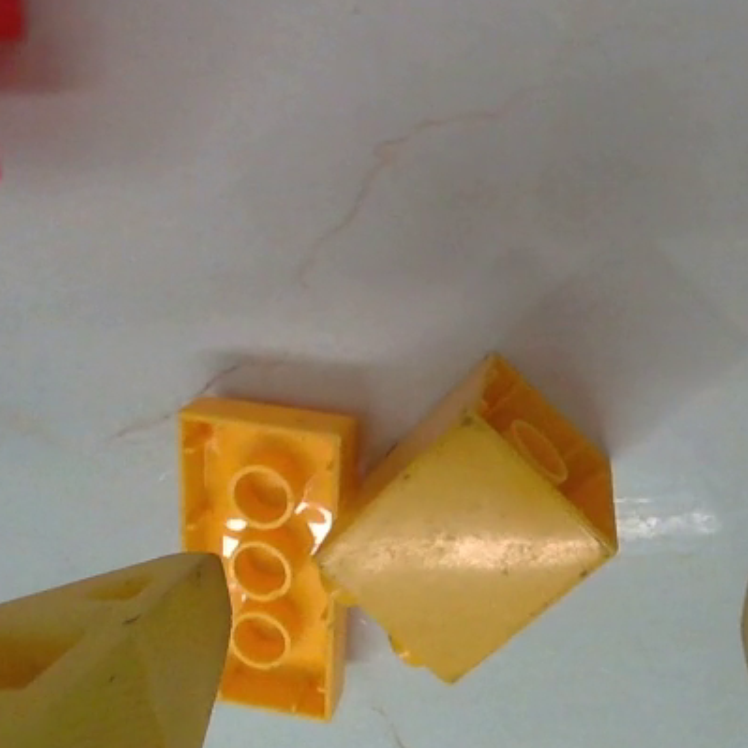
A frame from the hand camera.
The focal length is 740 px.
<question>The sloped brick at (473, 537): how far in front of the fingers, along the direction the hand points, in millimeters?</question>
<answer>18</answer>
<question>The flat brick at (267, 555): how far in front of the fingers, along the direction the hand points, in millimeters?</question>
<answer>40</answer>
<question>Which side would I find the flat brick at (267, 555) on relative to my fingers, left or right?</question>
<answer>left</answer>
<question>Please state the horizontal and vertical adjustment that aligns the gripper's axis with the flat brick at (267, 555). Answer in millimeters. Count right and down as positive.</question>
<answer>(-43, 32)</answer>
